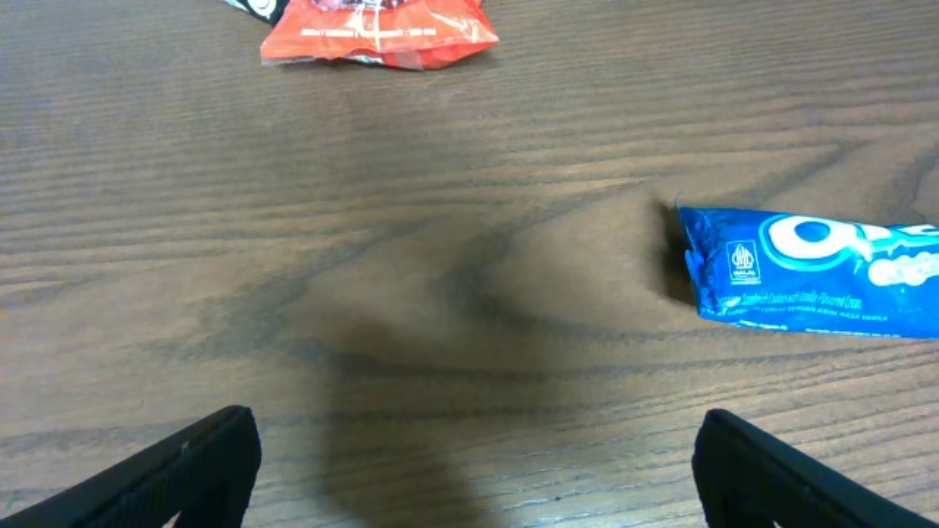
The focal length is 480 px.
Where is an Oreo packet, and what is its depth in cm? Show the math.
Position in the image: (794, 272)
Opposite edges: (804, 330), (813, 218)
Span in the image = √((813 − 804)² + (330 − 218)²) = 112 px
Physical span ≈ 4.2 cm
Distance from the camera = focal length × physical span ÷ span in the image = 480 × 4.2 ÷ 112 = 18.0 cm
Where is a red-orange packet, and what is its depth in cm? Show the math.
Position in the image: (402, 34)
Opposite edges: (270, 34), (495, 34)
Span in the image = 495 − 270 = 225 px
Physical span ≈ 10.6 cm
Distance from the camera = focal length × physical span ÷ span in the image = 480 × 10.6 ÷ 225 = 22.6 cm
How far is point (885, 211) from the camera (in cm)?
21.8
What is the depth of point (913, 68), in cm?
24.6
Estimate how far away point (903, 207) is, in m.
0.22
